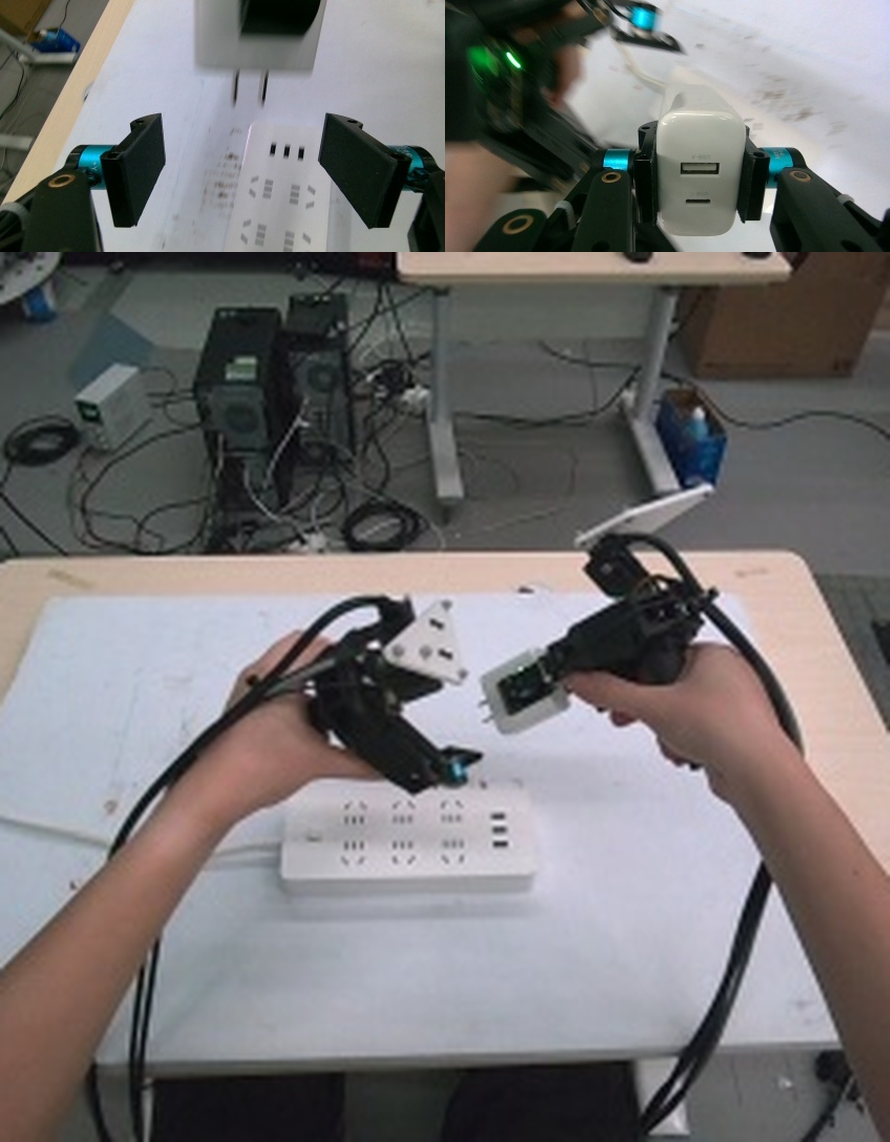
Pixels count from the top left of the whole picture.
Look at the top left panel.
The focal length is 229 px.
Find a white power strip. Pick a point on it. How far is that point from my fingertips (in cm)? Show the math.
Where the fingertips would meet: pixel (242, 140), depth ≈ 11.4 cm
White power strip: pixel (278, 193), depth ≈ 21.7 cm
Forward = object depth − fingertip depth = 21.7 − 11.4 = 10.3 cm
Right of the fingertips ≈ 4.4 cm
Down from the fingertips ≈ 5.7 cm
Total distance = √(forward² + right² + down²) = √(10.3² + 4.4² + 5.7²) = 12.6 cm
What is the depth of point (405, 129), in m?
0.237
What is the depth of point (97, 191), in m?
0.300
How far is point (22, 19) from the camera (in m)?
1.819
